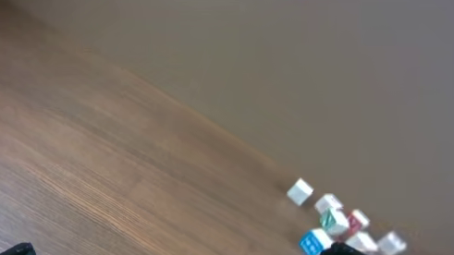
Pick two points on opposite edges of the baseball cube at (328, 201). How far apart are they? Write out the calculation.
True span: about 4.2 cm
Endpoints: (316, 206), (338, 199)
Span in pixels = sqrt((338 - 316)^2 + (206 - 199)^2) = 23 px
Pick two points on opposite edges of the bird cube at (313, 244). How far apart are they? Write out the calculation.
True span: about 4.2 cm
Endpoints: (304, 252), (326, 233)
Span in pixels = sqrt((326 - 304)^2 + (252 - 233)^2) = 29 px
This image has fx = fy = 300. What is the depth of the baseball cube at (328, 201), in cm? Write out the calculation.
Depth = focal length * true span / span in pixels = 300 * 4.2 / 23 = 54.8 cm
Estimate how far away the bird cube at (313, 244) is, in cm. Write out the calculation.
Depth = focal length * true span / span in pixels = 300 * 4.2 / 29 = 43.4 cm
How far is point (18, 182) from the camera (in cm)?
30.1
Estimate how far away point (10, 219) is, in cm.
26.7
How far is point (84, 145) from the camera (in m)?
0.393
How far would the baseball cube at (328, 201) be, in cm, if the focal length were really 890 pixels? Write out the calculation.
Depth = focal length * true span / span in pixels = 890 * 4.2 / 23 = 162.5 cm
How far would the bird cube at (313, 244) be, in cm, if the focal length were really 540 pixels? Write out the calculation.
Depth = focal length * true span / span in pixels = 540 * 4.2 / 29 = 78.2 cm
